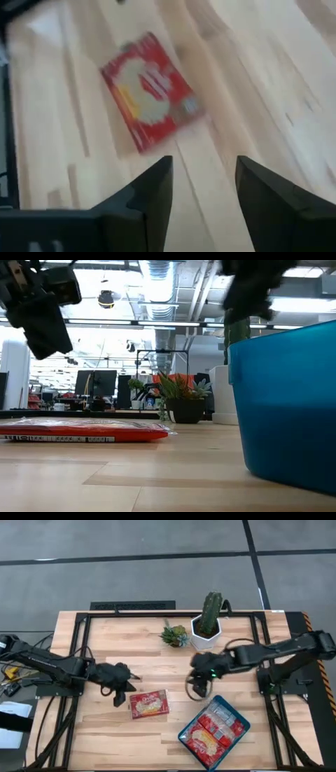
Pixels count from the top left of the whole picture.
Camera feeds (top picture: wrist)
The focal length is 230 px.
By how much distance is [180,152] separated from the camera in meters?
0.277

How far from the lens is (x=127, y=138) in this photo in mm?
316

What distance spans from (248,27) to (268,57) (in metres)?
0.059

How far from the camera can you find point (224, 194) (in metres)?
0.239

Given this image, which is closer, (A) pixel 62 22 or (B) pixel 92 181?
(B) pixel 92 181

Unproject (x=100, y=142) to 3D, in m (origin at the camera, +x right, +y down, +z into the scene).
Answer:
(-0.097, 0.025, 0.332)

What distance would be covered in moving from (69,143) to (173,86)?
18.4 centimetres

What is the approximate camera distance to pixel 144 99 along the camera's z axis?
1.057 ft

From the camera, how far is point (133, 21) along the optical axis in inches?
15.09

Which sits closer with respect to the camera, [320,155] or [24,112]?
[320,155]

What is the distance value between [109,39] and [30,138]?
0.699 feet

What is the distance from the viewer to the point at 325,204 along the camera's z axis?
59 millimetres

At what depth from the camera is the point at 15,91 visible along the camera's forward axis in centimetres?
44.3

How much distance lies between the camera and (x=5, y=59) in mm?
476

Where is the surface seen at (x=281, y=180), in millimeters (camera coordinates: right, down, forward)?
(39, 19, 76)

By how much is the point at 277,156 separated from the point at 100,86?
276 millimetres

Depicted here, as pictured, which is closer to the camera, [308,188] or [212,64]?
[308,188]
